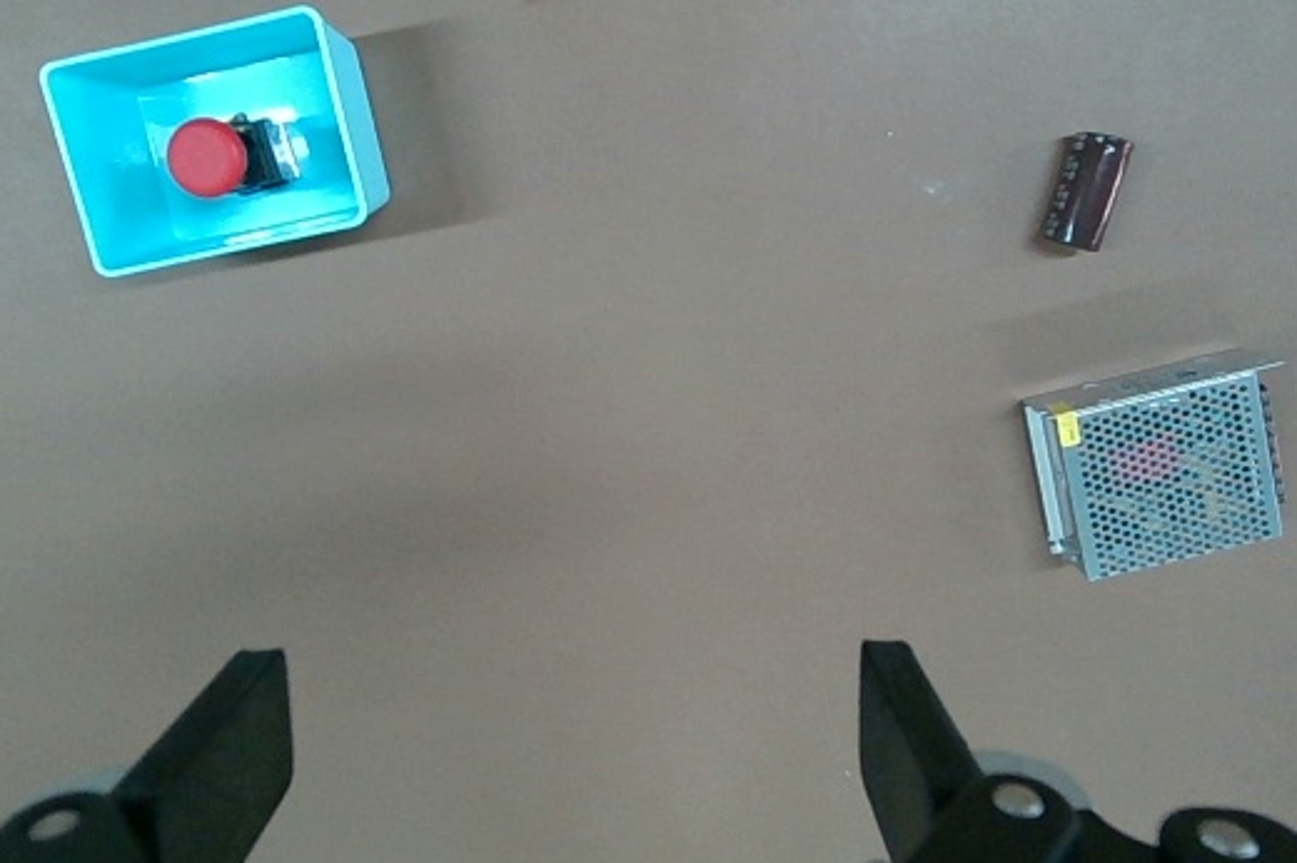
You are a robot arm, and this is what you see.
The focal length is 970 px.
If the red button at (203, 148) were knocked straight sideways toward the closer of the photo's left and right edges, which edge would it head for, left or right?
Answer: left
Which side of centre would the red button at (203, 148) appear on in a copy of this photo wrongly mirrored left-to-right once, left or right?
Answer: right
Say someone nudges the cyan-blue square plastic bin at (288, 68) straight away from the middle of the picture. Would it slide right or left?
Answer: left
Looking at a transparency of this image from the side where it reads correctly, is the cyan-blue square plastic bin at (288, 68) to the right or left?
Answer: left
